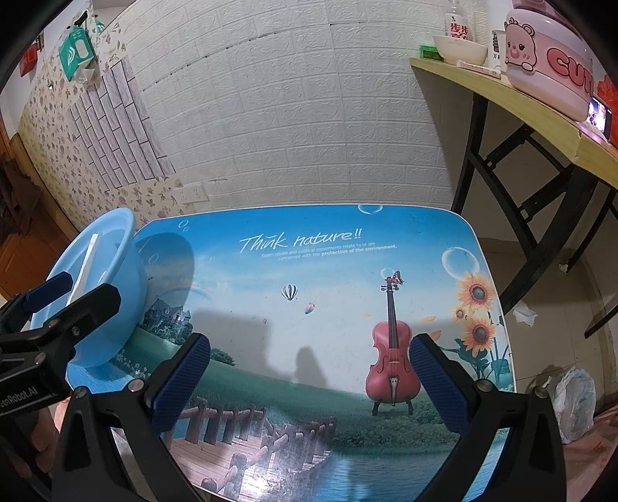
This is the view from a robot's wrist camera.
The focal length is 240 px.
[request] Verify: point x=304, y=390 has smaller depth from the camera than point x=346, y=296. Yes or no?
[reply] Yes.
[request] What's the camera depth reading for point x=285, y=209? Answer in a sentence.
[reply] Its depth is about 0.336 metres.
[request] What depth does the camera see point x=196, y=342 at? Tell me briefly.
[reply] Maybe 0.092 metres.
[request] For this image, determine the depth of point x=254, y=303. Tell me briefly.
[reply] Roughly 0.237 metres.
